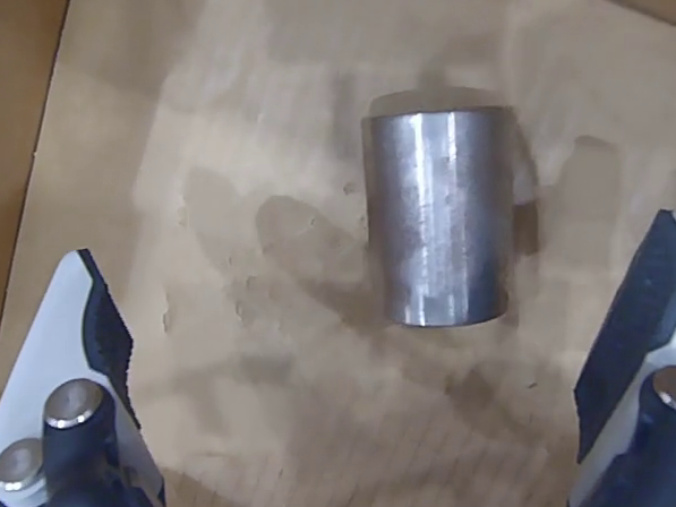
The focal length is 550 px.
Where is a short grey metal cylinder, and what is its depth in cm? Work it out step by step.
Pixel: (439, 215)
Edge pixels: (438, 111), (442, 326)
Size in pixels = sqrt((442 - 438)^2 + (326 - 111)^2) = 215 px
Actual size: about 5.3 cm
Distance = focal length * actual size / size in pixels = 550 * 5.3 / 215 = 13.6 cm
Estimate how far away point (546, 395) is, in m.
0.169
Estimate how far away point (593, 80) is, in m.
0.150
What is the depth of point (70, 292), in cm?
9.9
